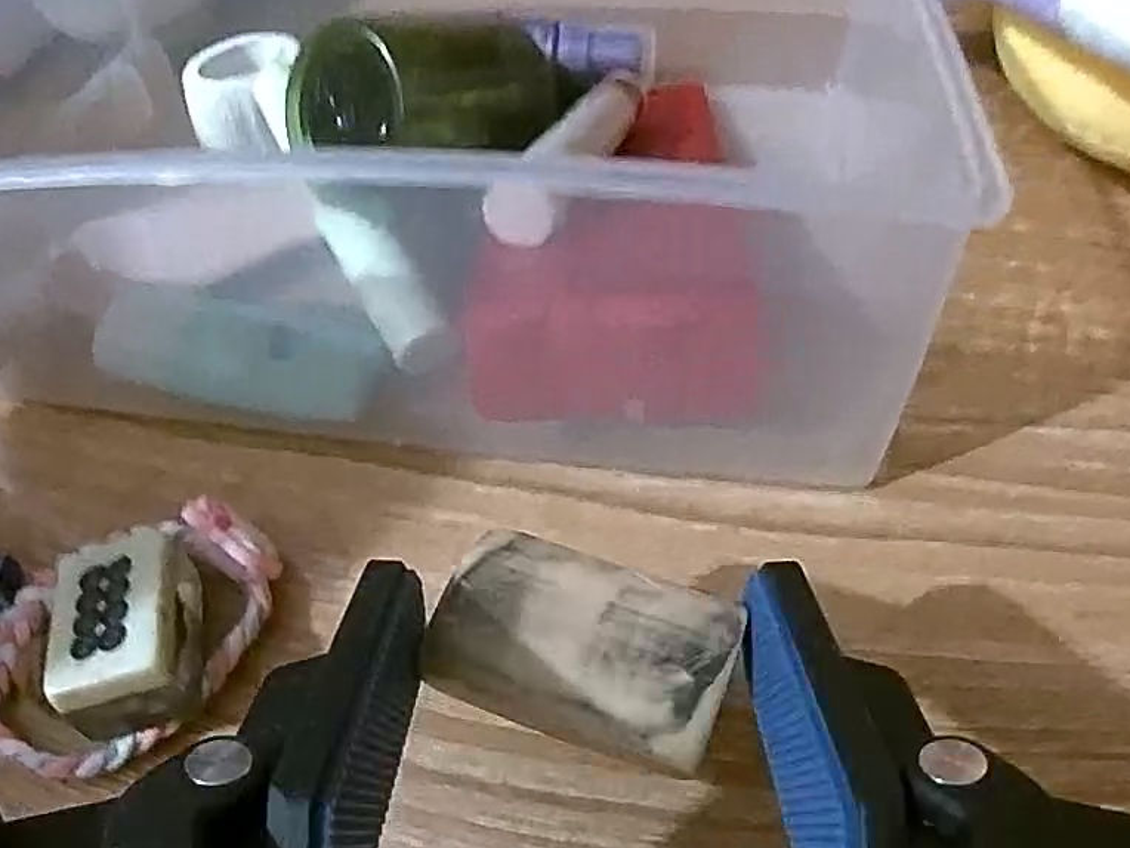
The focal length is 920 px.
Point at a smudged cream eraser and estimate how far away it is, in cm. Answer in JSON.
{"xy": [583, 650], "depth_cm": 11.4}
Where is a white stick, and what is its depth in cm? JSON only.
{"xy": [576, 129], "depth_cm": 20.3}
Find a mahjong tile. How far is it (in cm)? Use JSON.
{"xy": [123, 625], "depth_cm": 13.9}
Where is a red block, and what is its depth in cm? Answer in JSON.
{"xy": [623, 305], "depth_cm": 14.3}
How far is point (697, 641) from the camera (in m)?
0.11
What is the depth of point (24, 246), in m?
0.15
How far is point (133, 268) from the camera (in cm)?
15.6
